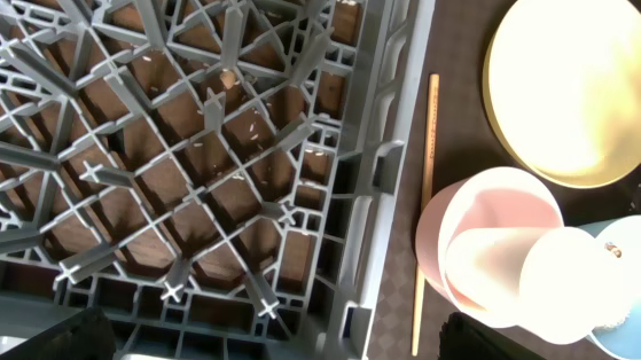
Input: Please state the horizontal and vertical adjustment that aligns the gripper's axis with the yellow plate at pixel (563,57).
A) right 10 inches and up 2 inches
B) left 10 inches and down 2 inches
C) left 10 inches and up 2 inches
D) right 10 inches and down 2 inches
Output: A) right 10 inches and up 2 inches
